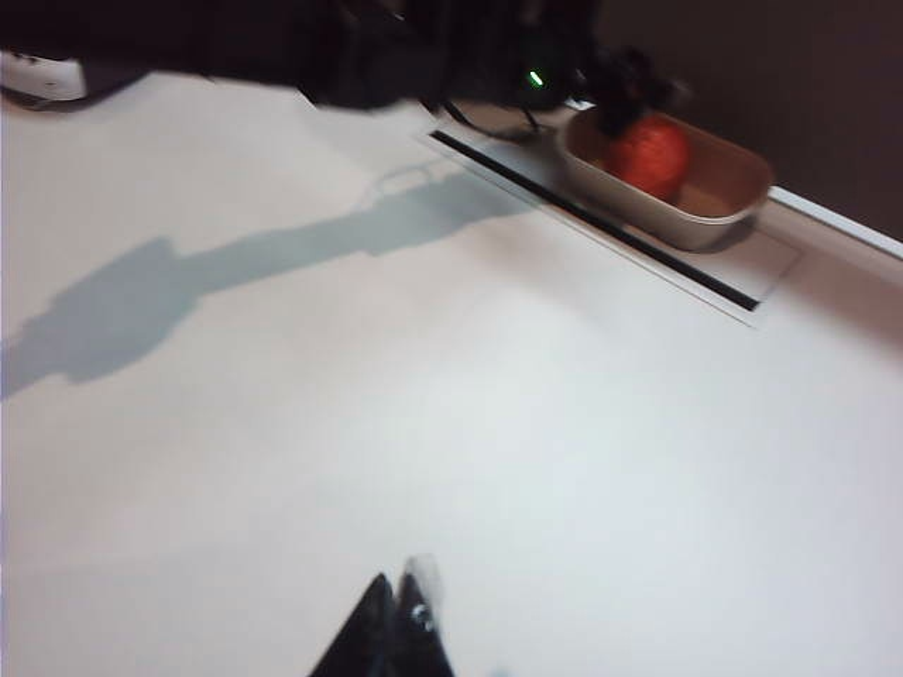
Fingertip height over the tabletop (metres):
0.295
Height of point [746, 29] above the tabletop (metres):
0.146
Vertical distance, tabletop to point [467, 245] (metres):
0.000
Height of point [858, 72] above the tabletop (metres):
0.145
